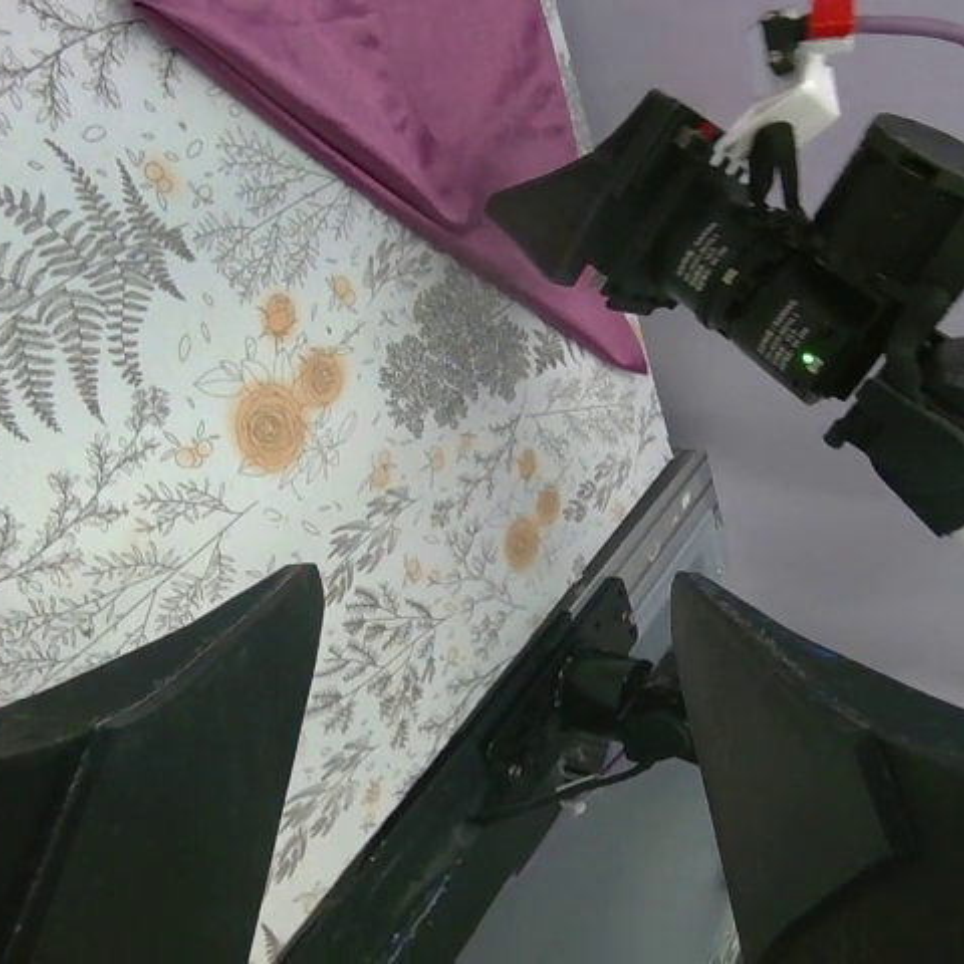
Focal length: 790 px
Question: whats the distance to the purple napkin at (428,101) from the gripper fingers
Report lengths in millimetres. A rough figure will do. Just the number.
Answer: 406

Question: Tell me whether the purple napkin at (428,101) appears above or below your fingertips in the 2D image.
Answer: above

